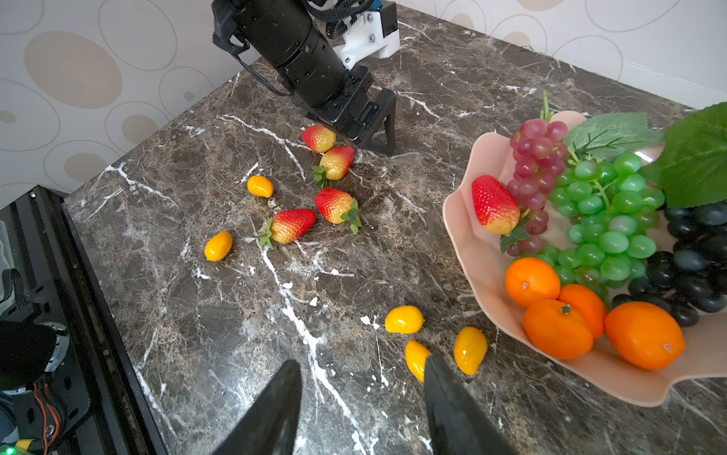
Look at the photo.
Hit the fruit bowl @ (640, 386) sideways toward the farthest side edge of the frame. Which way is that, right or left? Answer: left
Suppose I mirror this picture across its vertical axis. Would the red strawberry @ (496, 206) then appear on the right or left? Answer: left
If the gripper needs to retreat from the red strawberry @ (496, 206), does it go right or left from the camera's viewpoint? Answer: left
